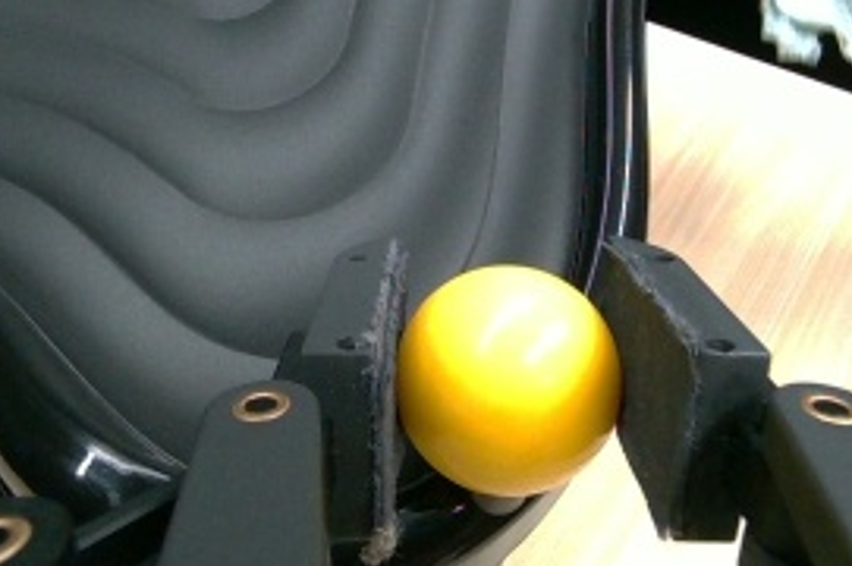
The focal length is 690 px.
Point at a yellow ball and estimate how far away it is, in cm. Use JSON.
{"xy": [510, 356], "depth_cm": 8.9}
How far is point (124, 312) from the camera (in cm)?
13.9
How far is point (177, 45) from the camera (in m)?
0.170
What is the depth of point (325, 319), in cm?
8.1
